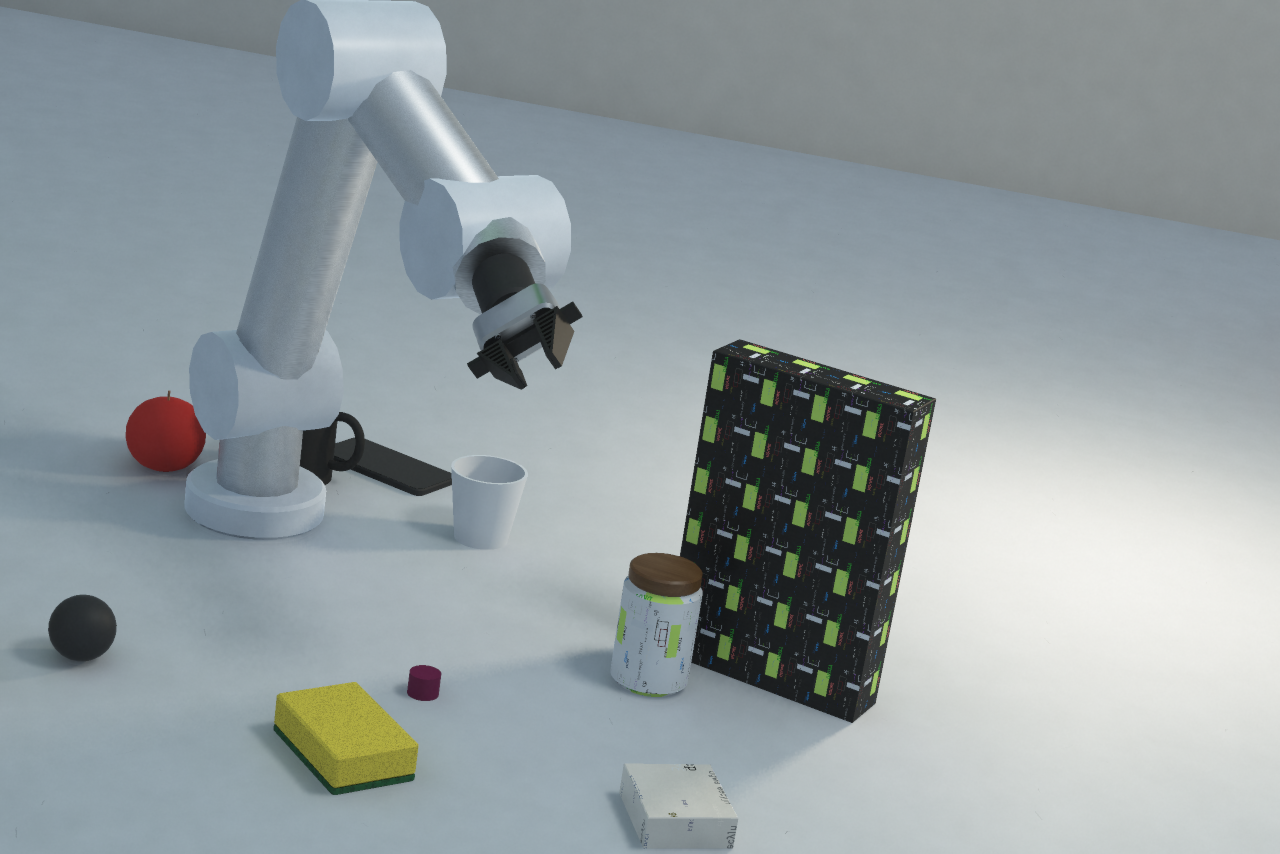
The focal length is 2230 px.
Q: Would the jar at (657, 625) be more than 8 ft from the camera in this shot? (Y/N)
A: N
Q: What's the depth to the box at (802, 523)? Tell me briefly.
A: The camera is 6.5 ft from the box at (802, 523).
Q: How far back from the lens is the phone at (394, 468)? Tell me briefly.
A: I'd say 7.9 ft.
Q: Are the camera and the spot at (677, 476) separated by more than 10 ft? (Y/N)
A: N
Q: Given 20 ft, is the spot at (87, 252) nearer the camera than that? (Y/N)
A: Y
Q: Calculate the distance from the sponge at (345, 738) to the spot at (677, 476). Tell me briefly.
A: ~2.7 ft
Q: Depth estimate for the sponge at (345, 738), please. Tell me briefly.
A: The camera is 5.8 ft from the sponge at (345, 738).
